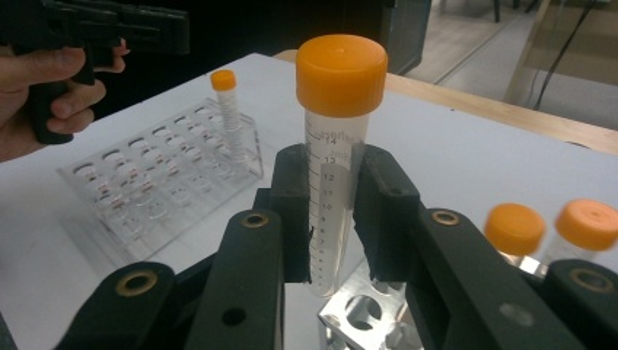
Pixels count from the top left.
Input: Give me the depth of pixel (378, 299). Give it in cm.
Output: Depth: 16.5 centimeters.
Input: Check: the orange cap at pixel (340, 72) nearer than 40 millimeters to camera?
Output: no
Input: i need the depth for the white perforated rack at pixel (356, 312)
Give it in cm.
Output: I'd estimate 16.0 centimeters.
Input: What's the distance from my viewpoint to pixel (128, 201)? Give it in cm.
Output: 23.9 centimeters or so.
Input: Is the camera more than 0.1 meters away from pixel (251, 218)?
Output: no
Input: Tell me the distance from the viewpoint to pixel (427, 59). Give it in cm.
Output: 236.8 centimeters or so.
